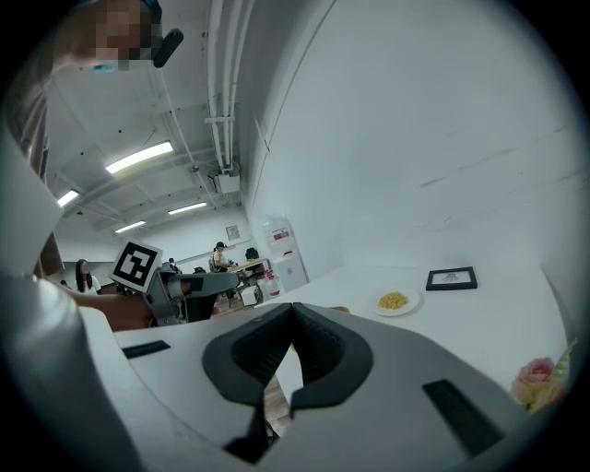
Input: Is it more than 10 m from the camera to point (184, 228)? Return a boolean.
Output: false
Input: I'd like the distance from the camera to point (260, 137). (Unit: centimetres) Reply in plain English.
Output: In this image, the depth of point (260, 137) is roughly 169.8 cm.
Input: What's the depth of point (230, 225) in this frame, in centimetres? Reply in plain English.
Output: The estimated depth of point (230, 225) from the camera is 476.7 cm.
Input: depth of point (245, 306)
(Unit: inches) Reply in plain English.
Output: From the viewpoint of this photo, point (245, 306) is 100.1 in away.
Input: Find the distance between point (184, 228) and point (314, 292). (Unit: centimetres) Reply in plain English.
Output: Measured point to point, point (184, 228) and point (314, 292) are 535.5 cm apart.
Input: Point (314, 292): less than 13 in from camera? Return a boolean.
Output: false
